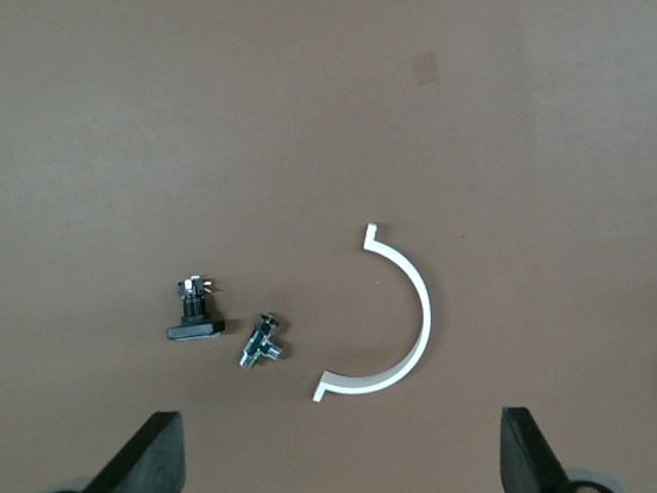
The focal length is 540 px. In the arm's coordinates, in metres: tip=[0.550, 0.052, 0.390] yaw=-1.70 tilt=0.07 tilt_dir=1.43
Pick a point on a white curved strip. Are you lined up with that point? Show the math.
White curved strip: pixel (334, 382)
Where the gripper would land: (395, 244)
Error right in the picture ≈ -0.067 m
Error up in the picture ≈ -0.145 m
Picture right, in the arm's axes = (cos(yaw), sin(yaw)) = (cos(-1.70), sin(-1.70)) = (-0.129, -0.992)
Picture up, in the arm's axes = (-sin(yaw), cos(yaw)) = (0.992, -0.129)
Move = error right * picture right + error up * picture up = -0.067 * (-0.129, -0.992) + (-0.145) * (0.992, -0.129) = (-0.135, 0.085) m
New position = tip + move = (0.550, 0.052) + (-0.135, 0.085) = (0.415, 0.137) m
Distance to move = sqrt((-0.135)^2 + 0.085^2) = 0.160 m
Lined up (within 0.02 m)? 0.160 >= 0.02, so no
